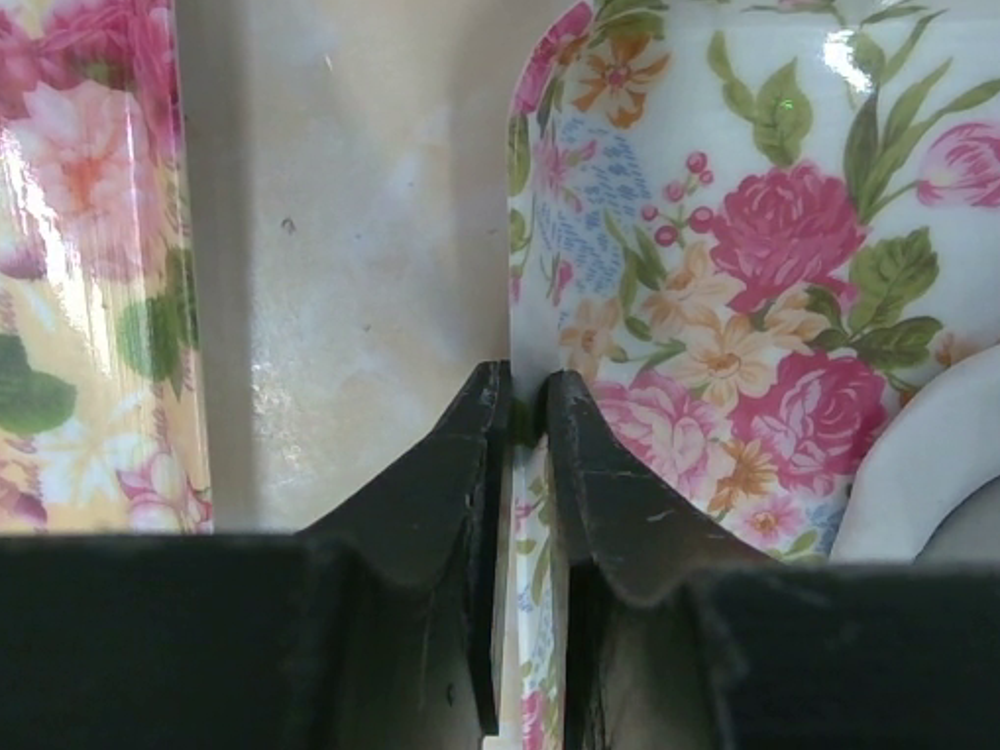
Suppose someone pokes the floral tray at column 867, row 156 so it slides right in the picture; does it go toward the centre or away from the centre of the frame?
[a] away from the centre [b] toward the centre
[a] away from the centre
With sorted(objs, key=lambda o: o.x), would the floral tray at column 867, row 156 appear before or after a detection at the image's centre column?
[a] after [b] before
[a] after
